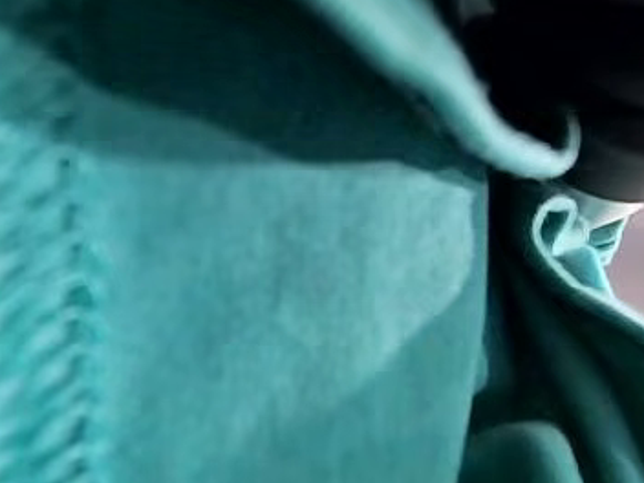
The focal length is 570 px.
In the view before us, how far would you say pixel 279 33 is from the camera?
0.070 m

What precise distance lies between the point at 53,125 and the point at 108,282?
0.062ft

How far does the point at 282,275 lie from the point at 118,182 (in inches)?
0.97

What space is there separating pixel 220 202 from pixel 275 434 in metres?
0.031

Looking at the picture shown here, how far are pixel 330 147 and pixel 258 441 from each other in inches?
1.72

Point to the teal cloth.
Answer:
(213,308)

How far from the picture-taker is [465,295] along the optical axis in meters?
0.078

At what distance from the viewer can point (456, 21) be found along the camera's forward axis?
82 mm

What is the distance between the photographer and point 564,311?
0.086m

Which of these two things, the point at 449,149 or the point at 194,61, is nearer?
the point at 194,61

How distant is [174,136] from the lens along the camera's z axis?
0.067m

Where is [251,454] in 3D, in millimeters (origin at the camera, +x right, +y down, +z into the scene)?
(-7, 23, 63)

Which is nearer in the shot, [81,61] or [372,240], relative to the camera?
[81,61]

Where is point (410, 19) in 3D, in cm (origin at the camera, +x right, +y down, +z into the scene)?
(1.1, -2.6, 6.7)

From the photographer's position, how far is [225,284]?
0.076 metres

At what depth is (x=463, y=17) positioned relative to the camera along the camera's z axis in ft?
0.291

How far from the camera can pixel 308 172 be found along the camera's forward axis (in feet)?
0.285
